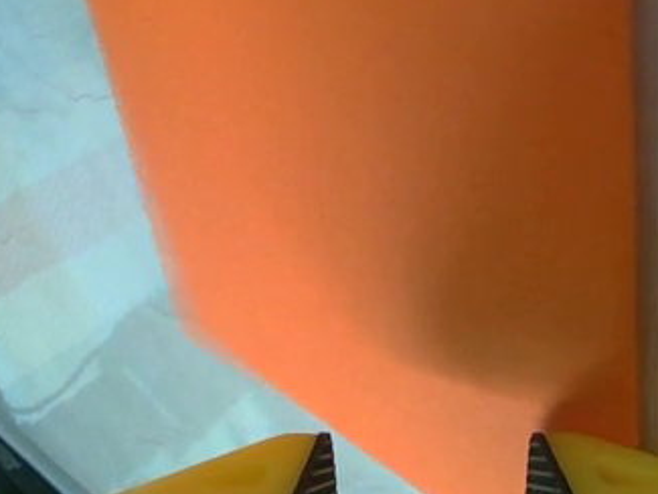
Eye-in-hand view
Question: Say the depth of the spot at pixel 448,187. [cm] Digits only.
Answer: 8.7

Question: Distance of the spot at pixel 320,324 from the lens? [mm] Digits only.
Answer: 127

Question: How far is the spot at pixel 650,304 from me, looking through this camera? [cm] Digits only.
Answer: 7.5

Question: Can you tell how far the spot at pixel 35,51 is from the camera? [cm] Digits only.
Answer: 15.2

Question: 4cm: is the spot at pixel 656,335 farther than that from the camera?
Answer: yes

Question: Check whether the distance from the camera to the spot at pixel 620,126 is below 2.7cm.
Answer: no

